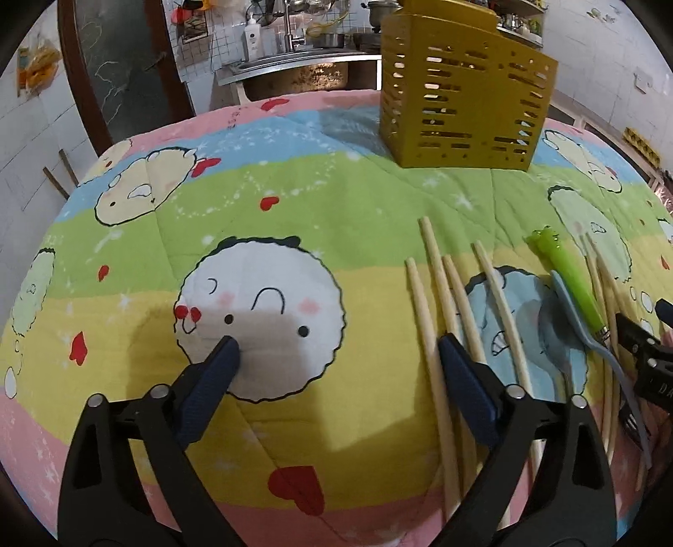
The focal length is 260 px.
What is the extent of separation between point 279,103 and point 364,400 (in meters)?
0.355

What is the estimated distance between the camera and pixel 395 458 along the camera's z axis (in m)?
0.082

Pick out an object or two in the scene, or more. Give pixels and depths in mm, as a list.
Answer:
- yellow slotted utensil holder (462, 101): 154 mm
- sink counter (293, 62): 685 mm
- cartoon quilt (294, 210): 169 mm

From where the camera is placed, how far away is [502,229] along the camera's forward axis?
0.496 ft

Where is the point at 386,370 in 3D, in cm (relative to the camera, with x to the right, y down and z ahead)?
(2.2, 4.5, 10.6)

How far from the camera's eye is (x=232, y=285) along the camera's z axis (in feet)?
0.445

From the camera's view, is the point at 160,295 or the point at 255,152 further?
the point at 255,152

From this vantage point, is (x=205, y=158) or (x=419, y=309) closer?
(x=419, y=309)

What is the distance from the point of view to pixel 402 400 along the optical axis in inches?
3.84

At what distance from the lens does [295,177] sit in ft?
0.625

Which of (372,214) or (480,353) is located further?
(372,214)

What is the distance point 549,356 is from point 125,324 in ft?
0.802

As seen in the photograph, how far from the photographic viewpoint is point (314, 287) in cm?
13.3

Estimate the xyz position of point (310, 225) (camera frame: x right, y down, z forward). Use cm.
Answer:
(-1.6, -2.6, 15.9)

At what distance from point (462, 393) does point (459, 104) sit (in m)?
0.195

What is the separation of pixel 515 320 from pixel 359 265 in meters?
0.092

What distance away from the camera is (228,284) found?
13.6 centimetres

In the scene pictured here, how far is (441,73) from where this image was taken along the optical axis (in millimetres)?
136
